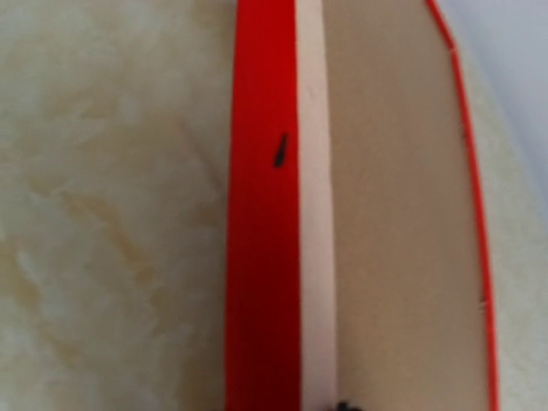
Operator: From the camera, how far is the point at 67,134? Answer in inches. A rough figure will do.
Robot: 8
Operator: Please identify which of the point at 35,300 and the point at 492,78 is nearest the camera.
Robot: point at 35,300
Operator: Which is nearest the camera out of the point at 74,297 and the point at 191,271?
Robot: point at 74,297
